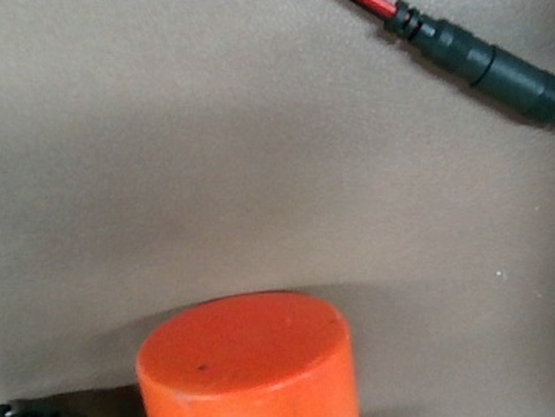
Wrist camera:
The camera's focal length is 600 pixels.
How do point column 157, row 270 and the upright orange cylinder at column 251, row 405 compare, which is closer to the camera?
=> The upright orange cylinder at column 251, row 405
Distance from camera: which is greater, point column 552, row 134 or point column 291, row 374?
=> Point column 552, row 134
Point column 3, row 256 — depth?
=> Around 142 mm
